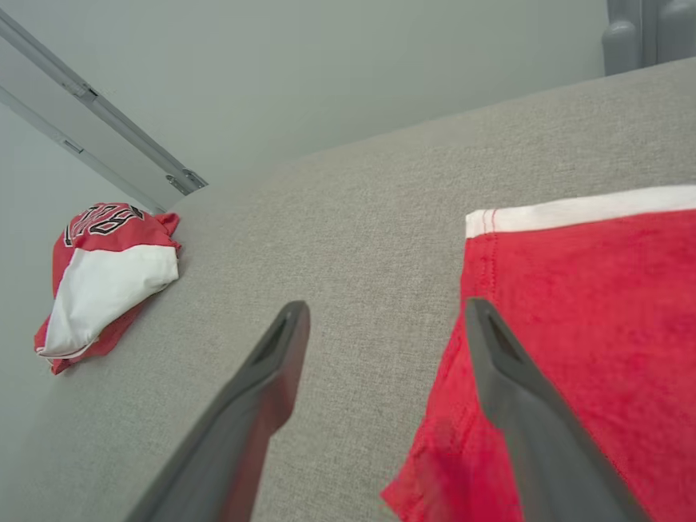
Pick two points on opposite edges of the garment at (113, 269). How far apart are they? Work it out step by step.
Real size ≈ 18.4 cm
Endpoints: (96, 355), (127, 204)
Size in pixels = √((127 - 96)² + (355 - 204)²) = 154 px
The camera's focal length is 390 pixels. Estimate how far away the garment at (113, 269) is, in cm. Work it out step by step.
Distance = focal length · real size / size in pixels = 390 · 18.4 / 154 = 46.6 cm
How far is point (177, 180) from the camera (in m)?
1.044
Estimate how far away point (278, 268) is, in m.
0.332
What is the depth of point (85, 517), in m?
0.314
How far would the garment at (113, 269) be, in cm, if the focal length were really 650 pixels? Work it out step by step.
Distance = focal length · real size / size in pixels = 650 · 18.4 / 154 = 77.7 cm
